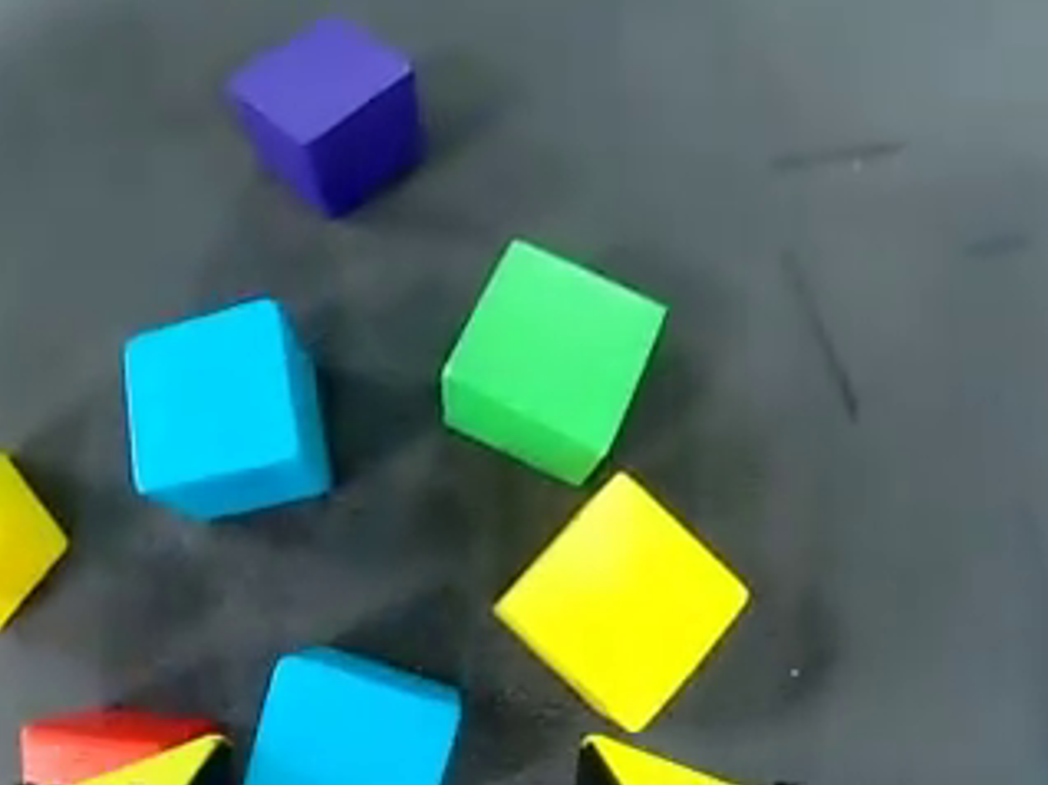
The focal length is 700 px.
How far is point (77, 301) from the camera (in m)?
0.15
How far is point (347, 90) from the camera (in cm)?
12.5
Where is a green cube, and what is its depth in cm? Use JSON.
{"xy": [558, 361], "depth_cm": 11.1}
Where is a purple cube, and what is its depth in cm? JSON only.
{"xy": [327, 110], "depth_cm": 12.5}
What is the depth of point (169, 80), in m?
0.17
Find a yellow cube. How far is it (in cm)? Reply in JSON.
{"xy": [627, 598], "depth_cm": 10.2}
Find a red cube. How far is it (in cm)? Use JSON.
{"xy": [97, 737], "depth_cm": 10.3}
